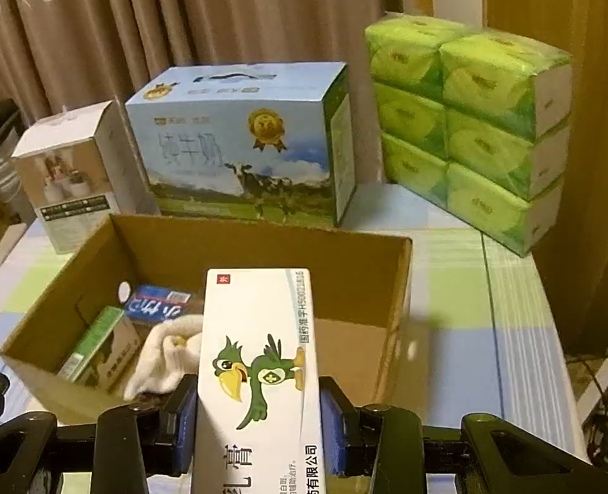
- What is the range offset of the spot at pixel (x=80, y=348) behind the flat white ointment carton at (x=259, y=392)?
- I'd say 0.319 metres.
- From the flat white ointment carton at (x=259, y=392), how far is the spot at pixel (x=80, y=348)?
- About 0.393 metres.
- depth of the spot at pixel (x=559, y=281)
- It's roughly 0.793 metres from the lens.
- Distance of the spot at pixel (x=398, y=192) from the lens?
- Looks like 0.686 metres.
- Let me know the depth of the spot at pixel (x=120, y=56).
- Somewhere near 1.375 metres.
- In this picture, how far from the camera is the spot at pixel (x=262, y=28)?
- I'd estimate 1.294 metres.
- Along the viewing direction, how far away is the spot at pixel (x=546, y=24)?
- 0.517 metres.
